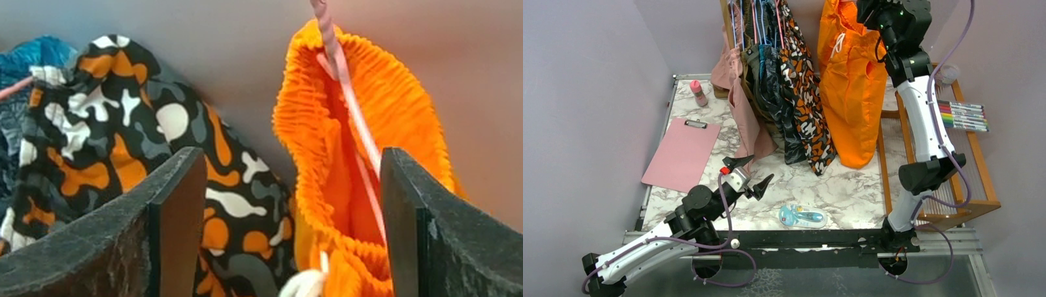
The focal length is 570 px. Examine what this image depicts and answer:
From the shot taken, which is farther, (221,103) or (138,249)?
(221,103)

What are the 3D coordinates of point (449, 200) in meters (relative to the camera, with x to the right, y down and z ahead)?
(0.034, 0.009, 0.102)

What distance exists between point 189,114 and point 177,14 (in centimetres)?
8.8

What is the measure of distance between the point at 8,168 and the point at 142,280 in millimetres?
345

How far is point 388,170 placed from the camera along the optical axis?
0.133 meters

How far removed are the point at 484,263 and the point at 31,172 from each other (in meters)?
0.336

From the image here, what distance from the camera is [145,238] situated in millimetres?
100

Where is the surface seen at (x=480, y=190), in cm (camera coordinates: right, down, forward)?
(20.9, 4.0, 53.0)

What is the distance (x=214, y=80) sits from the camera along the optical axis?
49.7 cm

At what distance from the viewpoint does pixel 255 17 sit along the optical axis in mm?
435

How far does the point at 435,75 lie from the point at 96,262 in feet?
1.298

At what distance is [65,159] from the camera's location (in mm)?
388

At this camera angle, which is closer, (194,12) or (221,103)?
(194,12)

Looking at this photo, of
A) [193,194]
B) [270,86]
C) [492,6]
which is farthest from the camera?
[270,86]

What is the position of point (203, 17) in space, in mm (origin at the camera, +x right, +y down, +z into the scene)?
(-46, -104, 448)

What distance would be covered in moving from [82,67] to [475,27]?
0.945 ft

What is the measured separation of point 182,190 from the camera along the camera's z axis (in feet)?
0.403

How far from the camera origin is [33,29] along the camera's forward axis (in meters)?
0.500

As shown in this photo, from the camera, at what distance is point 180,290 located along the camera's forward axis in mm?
126

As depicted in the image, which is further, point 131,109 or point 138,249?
point 131,109

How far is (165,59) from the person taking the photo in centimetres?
49.1

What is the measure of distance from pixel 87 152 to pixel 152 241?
31.3cm

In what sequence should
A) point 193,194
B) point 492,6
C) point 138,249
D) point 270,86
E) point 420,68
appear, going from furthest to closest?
point 270,86, point 420,68, point 492,6, point 193,194, point 138,249
